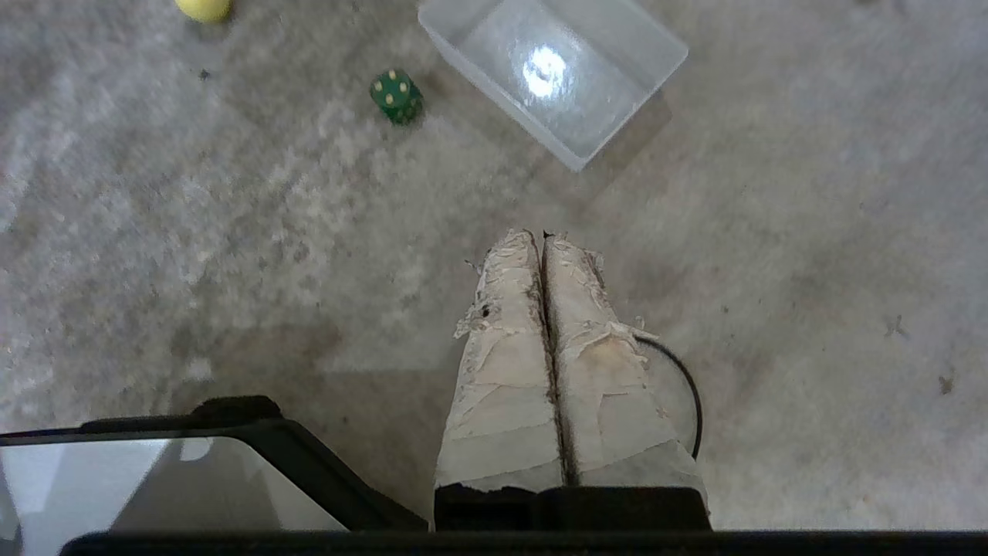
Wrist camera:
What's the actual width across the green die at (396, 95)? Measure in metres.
About 0.063 m.
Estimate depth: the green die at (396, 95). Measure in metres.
About 0.590 m.
